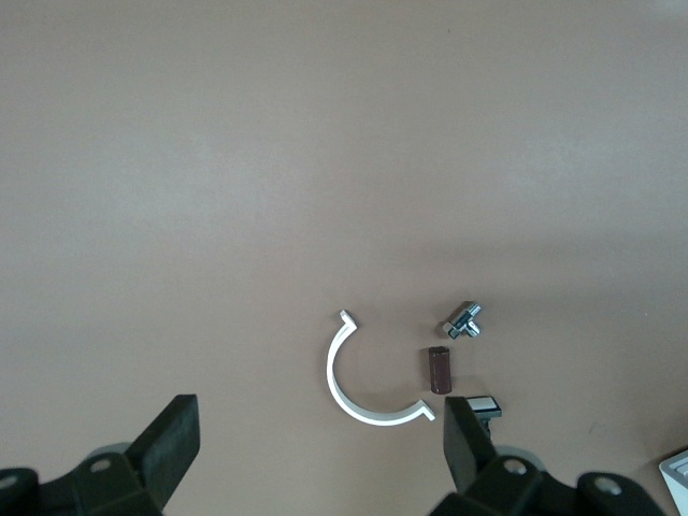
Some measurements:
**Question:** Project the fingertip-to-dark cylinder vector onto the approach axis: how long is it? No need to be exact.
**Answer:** 402 mm more.

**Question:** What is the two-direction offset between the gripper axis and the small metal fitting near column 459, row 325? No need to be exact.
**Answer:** Move the gripper 164 mm right and 60 mm down.

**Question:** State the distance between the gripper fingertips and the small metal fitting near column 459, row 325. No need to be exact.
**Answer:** 442 mm, roughly.

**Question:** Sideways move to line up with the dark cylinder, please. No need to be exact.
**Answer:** Probably 139 mm right.

